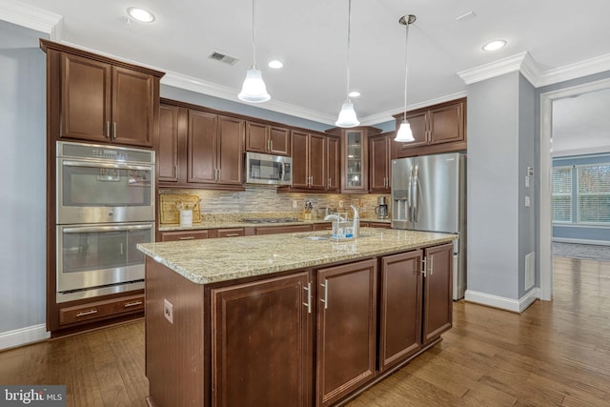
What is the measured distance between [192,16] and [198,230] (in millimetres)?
2121

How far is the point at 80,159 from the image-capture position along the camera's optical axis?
8.57 ft

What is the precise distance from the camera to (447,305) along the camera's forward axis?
101 inches

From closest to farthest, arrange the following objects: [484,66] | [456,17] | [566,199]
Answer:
[456,17], [484,66], [566,199]

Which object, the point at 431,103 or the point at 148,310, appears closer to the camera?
the point at 148,310

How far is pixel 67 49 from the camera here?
254cm

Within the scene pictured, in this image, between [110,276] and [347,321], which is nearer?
[347,321]

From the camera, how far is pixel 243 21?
261 cm

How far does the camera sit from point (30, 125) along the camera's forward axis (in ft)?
8.32

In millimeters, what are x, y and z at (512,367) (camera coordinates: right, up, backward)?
(1512, -1196, -2197)

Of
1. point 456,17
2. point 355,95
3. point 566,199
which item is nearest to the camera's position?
point 456,17

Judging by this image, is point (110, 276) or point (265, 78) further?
point (265, 78)

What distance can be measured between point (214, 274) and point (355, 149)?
4546 mm

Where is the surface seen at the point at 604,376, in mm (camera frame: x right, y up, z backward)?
(2062, -1193, -2072)

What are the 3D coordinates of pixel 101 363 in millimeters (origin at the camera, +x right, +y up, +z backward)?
(-1504, -1183, -2227)

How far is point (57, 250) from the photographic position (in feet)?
8.29

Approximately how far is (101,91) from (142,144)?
0.55 meters

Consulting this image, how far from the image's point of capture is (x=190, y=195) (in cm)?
389

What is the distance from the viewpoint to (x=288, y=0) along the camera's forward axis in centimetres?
233

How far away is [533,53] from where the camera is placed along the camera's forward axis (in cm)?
314

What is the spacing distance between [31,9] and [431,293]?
12.8ft

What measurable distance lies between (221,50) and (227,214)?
2.18 m

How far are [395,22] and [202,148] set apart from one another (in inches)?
101
